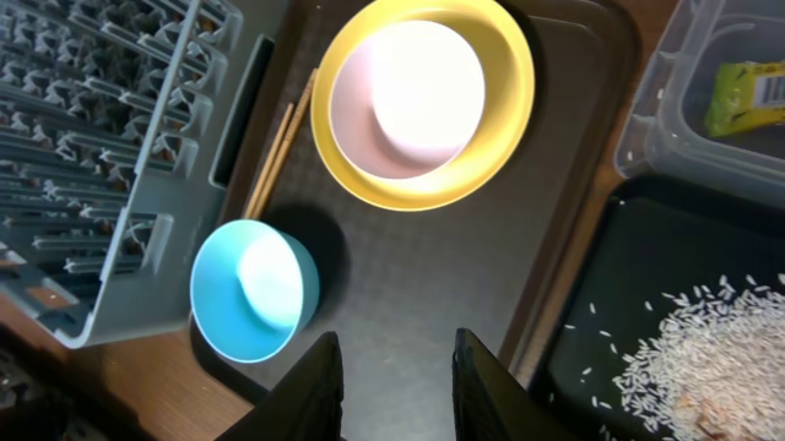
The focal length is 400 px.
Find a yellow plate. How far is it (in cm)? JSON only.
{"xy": [478, 18], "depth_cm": 31.0}
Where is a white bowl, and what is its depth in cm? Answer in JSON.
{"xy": [407, 97], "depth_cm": 33.3}
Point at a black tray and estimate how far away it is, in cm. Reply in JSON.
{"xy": [682, 234], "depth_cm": 26.3}
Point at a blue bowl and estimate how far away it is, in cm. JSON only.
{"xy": [249, 322], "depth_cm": 37.7}
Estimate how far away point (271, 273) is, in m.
0.38
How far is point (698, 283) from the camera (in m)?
0.26
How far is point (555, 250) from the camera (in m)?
0.29
